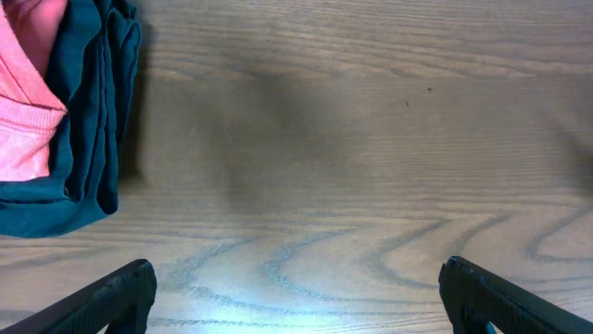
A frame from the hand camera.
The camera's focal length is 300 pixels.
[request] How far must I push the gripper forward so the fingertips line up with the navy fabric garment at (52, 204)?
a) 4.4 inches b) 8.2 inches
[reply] a
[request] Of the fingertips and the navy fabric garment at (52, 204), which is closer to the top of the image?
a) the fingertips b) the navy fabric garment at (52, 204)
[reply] b
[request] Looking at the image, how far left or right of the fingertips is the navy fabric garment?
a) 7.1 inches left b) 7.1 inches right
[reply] a
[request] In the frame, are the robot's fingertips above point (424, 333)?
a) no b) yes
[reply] b
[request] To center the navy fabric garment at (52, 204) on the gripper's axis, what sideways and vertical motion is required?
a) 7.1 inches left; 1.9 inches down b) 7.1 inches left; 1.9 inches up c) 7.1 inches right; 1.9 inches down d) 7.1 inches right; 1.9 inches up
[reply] a
